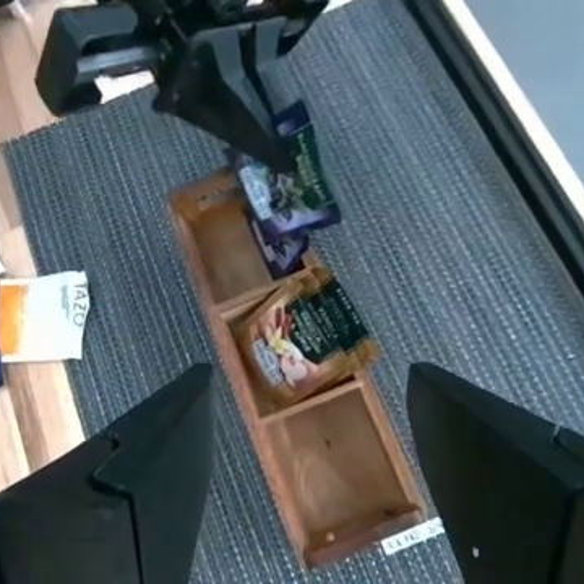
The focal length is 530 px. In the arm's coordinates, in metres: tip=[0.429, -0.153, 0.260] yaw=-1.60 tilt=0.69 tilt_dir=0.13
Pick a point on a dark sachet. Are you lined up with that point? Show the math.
Dark sachet: at (296, 179)
Spot straight below the gripper: (332, 441)
Gap right in the picture ≈ -0.015 m
Gap up in the picture ≈ 0.136 m
Picture right, in the arm's axes = (cos(yaw), sin(yaw)) = (cos(-1.60), sin(-1.60)) = (-0.029, -1.000)
Picture up, in the arm's axes = (-sin(yaw), cos(yaw)) = (1.000, -0.029)
Move = gap right · picture right + gap up · picture up = -0.015 · (-0.029, -1.000) + 0.136 · (1.000, -0.029) = (0.136, 0.011) m
Goal = tip + move = (0.429, -0.153) + (0.136, 0.011) = (0.565, -0.142) m
Distance to move = √(0.136² + 0.011²) = 0.136 m
Lined up (within 0.02 m)? 0.136 ≥ 0.02, so no
